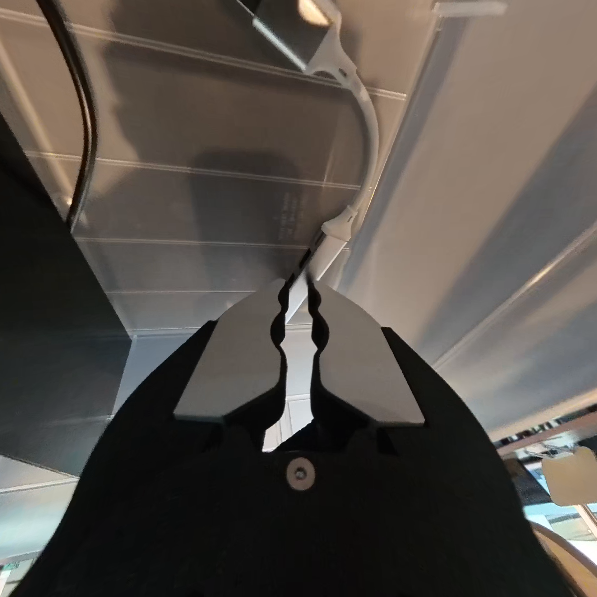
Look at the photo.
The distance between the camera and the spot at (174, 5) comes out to 69 millimeters.
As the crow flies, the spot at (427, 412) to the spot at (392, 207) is 101 millimeters.
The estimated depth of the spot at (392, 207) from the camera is 129 millimeters.
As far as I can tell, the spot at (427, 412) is 67 millimeters from the camera.
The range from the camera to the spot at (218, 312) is 166 millimeters.
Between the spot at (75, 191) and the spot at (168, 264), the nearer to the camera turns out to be the spot at (75, 191).
